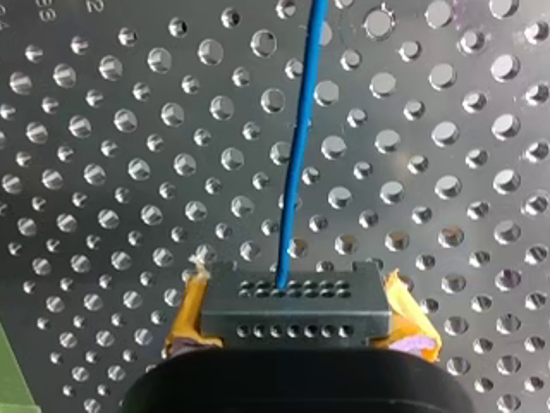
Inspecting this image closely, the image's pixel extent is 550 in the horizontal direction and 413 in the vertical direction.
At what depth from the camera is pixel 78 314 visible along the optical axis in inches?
9.72

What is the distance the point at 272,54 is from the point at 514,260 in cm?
12.0

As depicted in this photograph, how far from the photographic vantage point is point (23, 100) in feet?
0.695

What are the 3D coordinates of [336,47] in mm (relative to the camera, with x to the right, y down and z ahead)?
(21, -55, 182)

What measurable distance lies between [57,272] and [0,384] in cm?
8.4

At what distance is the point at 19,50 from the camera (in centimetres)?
20.5

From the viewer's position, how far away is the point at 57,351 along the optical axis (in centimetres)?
25.8

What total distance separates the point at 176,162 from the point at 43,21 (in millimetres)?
70

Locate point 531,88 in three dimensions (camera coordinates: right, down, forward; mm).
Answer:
(89, -41, 180)

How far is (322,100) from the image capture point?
19.0 centimetres

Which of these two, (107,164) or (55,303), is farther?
(55,303)

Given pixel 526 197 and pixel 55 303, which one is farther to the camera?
pixel 55 303

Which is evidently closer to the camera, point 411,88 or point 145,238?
point 411,88

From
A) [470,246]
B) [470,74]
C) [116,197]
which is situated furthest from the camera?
[116,197]

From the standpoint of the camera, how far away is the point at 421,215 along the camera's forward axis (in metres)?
0.199

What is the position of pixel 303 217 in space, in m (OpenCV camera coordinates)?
(0.011, 0.004, 0.207)

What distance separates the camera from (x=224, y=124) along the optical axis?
0.199 m

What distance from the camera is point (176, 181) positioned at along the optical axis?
21.2 centimetres

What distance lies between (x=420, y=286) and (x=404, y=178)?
47 mm

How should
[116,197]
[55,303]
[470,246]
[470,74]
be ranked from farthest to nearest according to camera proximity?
[55,303]
[116,197]
[470,246]
[470,74]

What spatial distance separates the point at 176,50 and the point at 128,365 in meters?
0.151

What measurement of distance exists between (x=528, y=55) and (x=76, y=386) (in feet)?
0.821

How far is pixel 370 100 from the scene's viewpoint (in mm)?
185
